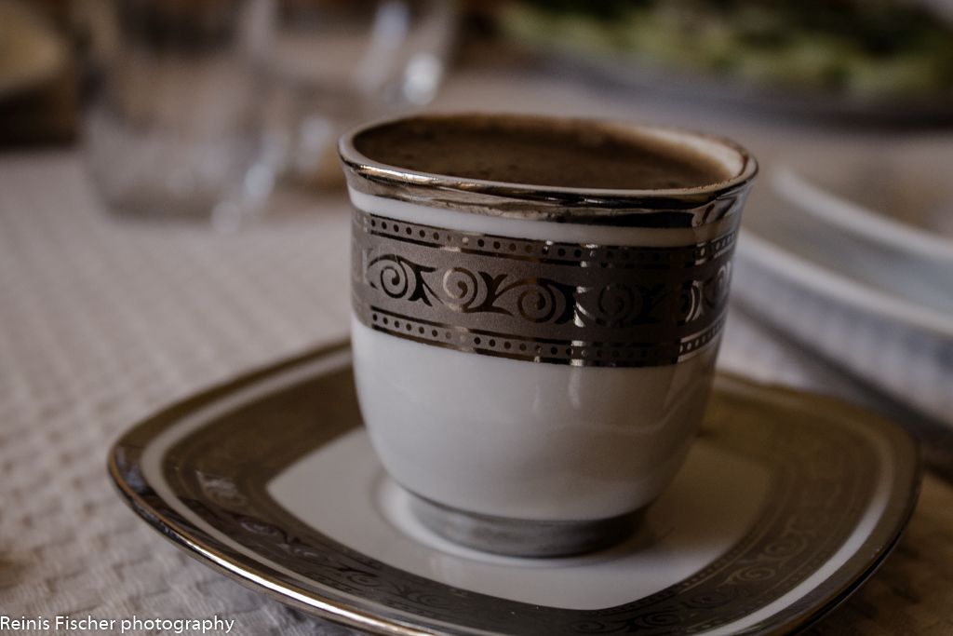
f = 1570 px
The real-world width of the white porcelain cup located at (x=534, y=331) is close to 6.6 centimeters.
As the crow flies, the cup base located at (x=522, y=531) to the white porcelain cup located at (x=534, y=331) is 3.5 centimeters.
